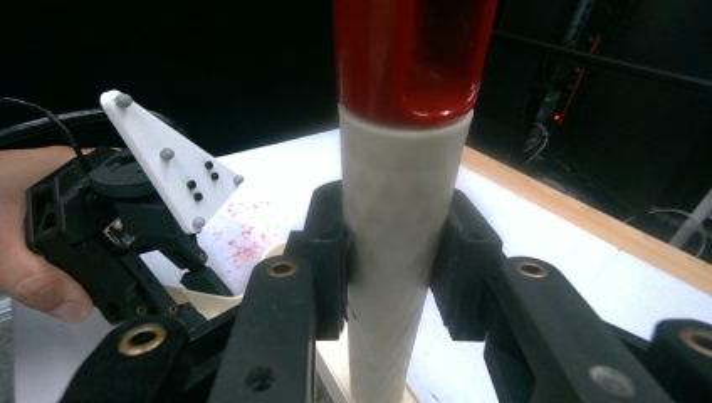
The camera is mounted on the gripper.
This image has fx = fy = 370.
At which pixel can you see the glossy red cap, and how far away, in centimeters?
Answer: <412, 57>, 5.7 centimeters
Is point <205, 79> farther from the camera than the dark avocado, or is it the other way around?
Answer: I don't see any dark avocado in this image.
